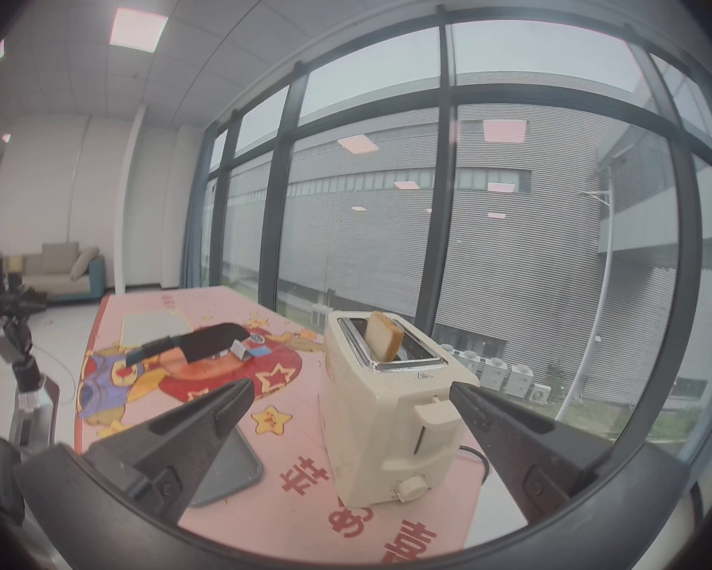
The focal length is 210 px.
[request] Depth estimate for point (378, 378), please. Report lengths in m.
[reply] About 0.184 m
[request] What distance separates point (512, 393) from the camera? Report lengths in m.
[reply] About 0.867 m
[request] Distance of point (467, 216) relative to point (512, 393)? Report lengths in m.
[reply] About 0.952 m
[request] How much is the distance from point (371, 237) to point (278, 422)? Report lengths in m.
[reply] About 1.172 m
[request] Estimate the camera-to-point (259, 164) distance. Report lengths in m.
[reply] About 2.005 m
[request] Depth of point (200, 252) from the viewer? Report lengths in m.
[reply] About 2.920 m
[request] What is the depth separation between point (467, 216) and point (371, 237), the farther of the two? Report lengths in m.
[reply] About 0.339 m
